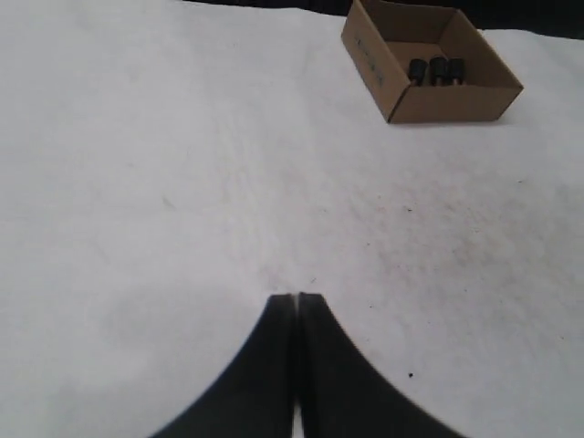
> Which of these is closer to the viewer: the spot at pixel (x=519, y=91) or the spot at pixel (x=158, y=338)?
the spot at pixel (x=158, y=338)
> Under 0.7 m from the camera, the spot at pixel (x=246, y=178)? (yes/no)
yes
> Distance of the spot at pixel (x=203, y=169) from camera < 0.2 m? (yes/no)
no
